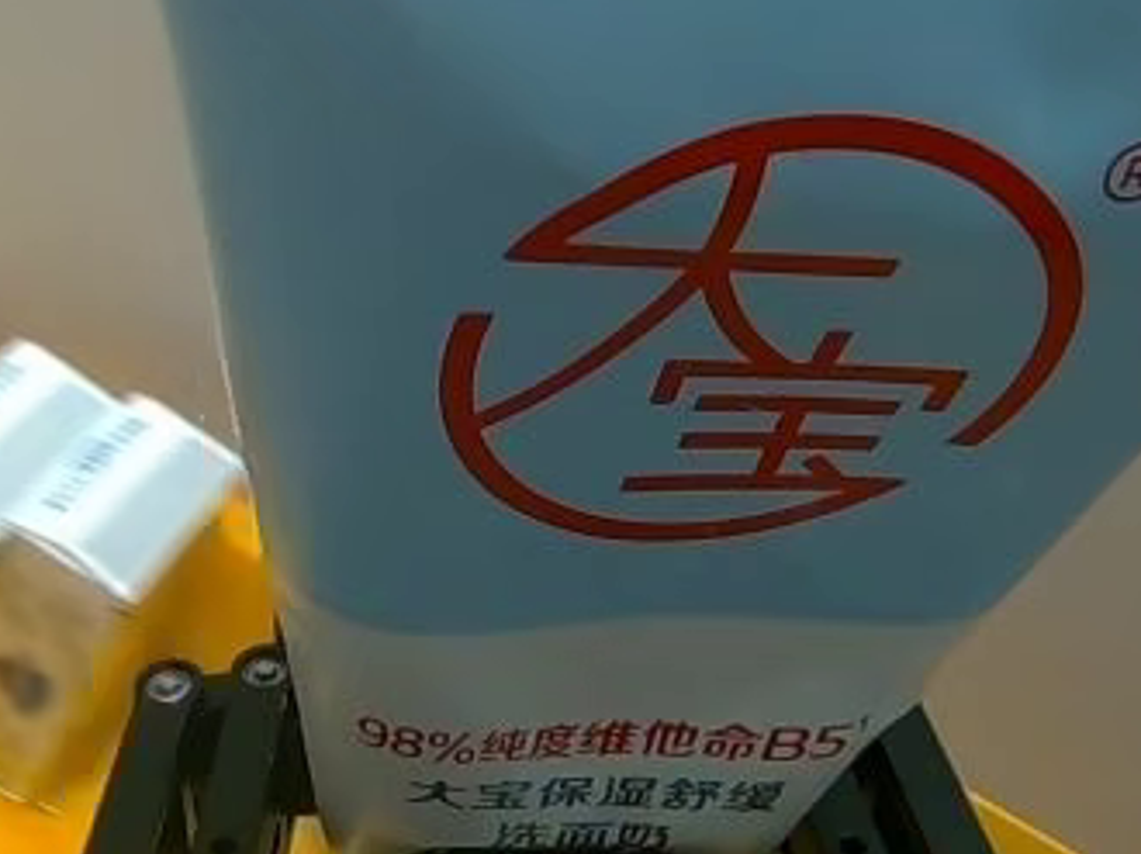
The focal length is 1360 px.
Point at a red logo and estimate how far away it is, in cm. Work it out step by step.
Location: (828, 392)
Edge pixels: (458, 450), (1055, 211)
Apparent size = √((1055 - 458)² + (450 - 211)²) = 643 px
True size ≈ 3.7 cm
Depth = focal length × true size / apparent size = 1360 × 3.7 / 643 = 7.8 cm
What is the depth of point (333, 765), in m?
0.12
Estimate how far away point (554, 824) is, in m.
0.12
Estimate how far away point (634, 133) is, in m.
0.07
